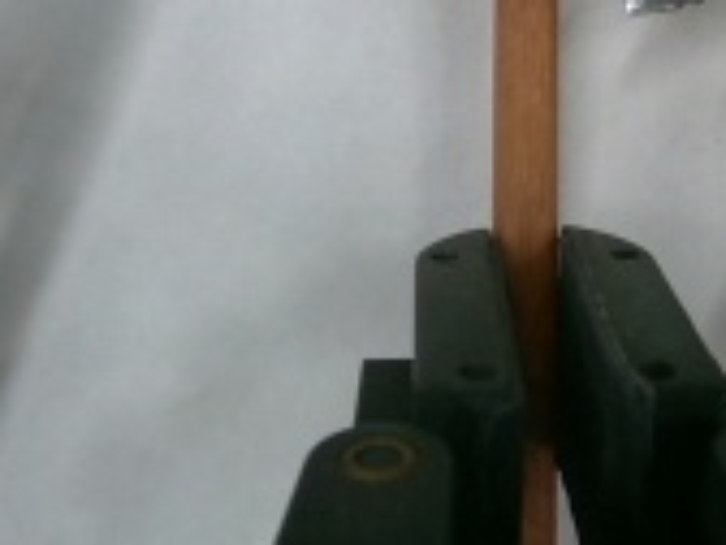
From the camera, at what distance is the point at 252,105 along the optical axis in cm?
12.0

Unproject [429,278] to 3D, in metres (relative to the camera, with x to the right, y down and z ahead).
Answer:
(0.007, 0.001, 0.089)

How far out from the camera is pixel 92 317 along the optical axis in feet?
0.408

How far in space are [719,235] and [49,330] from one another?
0.086 metres

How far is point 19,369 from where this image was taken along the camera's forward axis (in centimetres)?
12.6

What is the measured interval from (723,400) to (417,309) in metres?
0.028

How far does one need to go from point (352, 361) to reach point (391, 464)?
0.052m

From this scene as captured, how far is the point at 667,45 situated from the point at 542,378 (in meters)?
0.048

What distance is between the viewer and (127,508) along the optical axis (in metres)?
0.125

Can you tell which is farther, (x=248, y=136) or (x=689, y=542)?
(x=248, y=136)

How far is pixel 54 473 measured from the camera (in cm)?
12.6

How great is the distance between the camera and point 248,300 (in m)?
0.122

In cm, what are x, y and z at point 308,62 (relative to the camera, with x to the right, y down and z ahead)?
(-0.7, -2.7, 11.9)

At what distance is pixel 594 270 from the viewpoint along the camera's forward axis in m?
0.087

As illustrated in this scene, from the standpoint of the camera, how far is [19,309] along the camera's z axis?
0.125 metres

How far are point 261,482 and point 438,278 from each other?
0.047m

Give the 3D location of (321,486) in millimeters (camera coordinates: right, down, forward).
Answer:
(-3, 15, 67)

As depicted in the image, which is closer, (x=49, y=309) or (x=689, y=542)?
(x=689, y=542)

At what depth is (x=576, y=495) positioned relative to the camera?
0.086m
